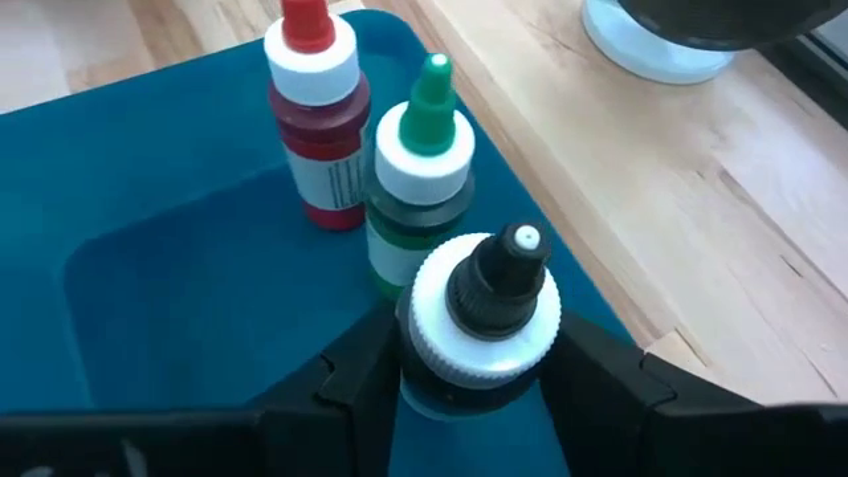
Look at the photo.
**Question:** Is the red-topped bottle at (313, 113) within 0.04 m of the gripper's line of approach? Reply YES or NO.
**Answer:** NO

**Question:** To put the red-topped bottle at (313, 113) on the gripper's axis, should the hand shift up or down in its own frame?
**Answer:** up

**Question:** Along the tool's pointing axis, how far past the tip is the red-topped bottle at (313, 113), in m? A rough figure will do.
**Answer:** 0.04

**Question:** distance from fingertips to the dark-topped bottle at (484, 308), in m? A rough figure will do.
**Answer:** 0.03

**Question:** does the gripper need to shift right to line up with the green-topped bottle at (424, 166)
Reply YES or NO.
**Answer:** NO

